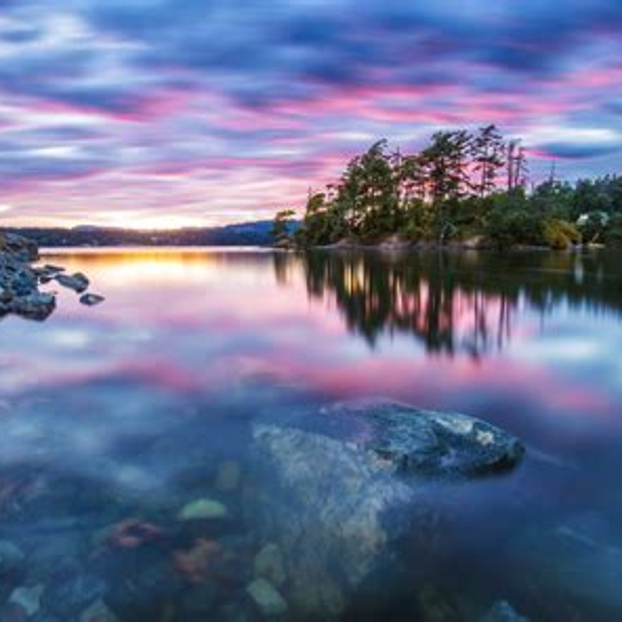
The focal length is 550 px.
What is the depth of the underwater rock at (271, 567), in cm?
374.6
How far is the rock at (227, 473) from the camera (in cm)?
504.3
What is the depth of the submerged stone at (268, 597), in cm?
343.0
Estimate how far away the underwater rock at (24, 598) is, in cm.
340.4
